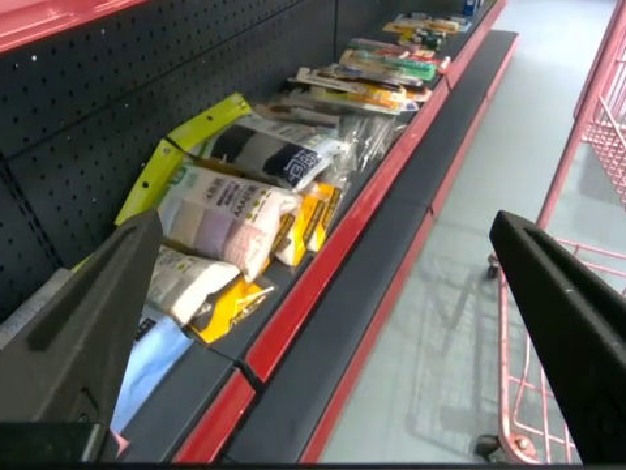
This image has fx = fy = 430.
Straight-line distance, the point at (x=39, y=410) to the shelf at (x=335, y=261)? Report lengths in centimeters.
57.2cm.
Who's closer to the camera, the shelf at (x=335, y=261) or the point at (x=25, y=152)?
The point at (x=25, y=152).
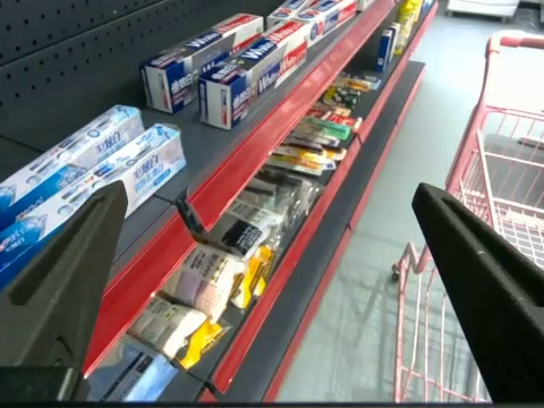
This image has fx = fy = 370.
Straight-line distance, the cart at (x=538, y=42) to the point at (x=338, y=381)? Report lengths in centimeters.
101.0cm.
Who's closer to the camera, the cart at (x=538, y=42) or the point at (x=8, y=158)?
The point at (x=8, y=158).
